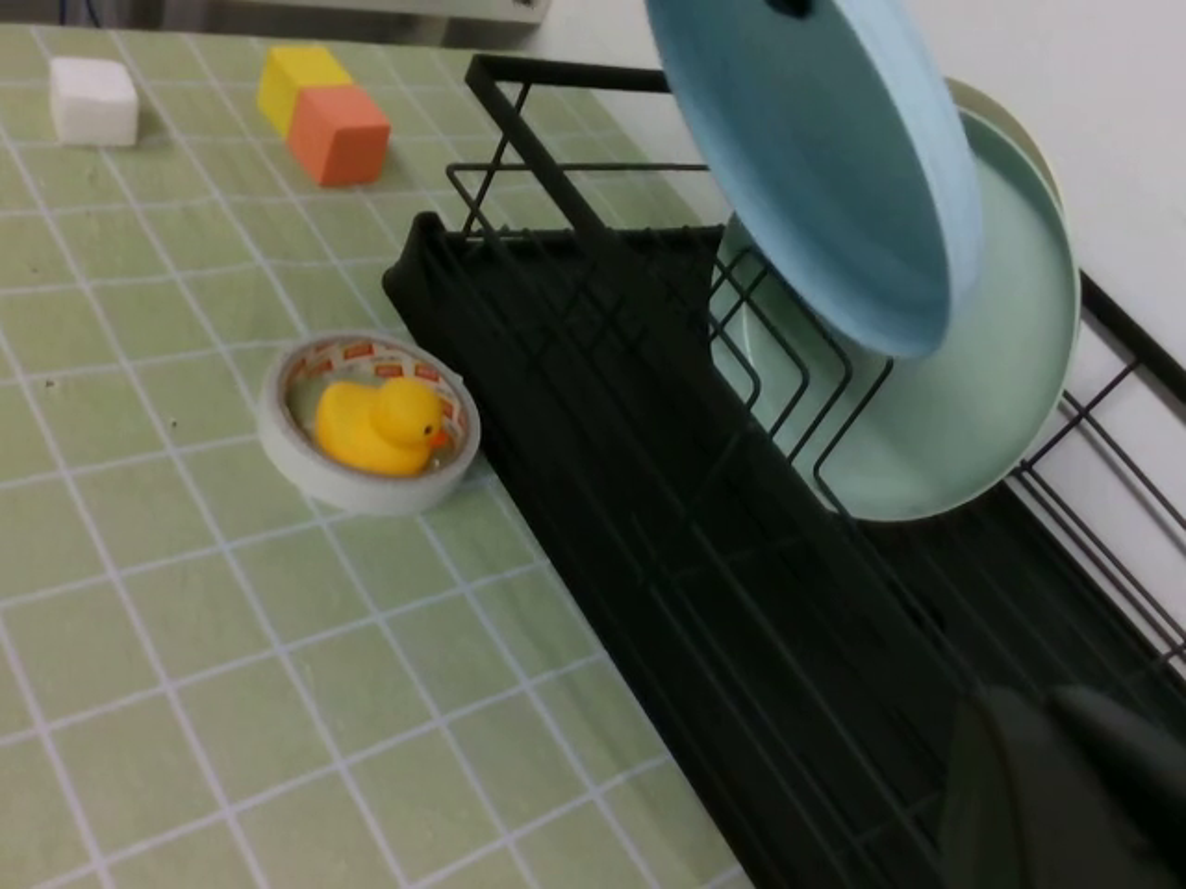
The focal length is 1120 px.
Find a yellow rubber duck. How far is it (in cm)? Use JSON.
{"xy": [380, 430], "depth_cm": 45.9}
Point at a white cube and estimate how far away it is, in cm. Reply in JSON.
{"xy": [93, 93], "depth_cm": 52.2}
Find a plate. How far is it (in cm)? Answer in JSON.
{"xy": [957, 415], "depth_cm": 50.9}
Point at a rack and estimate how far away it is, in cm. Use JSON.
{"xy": [842, 662], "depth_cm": 50.0}
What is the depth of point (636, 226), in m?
0.69
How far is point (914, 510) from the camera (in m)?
0.52
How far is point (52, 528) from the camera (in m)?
0.40
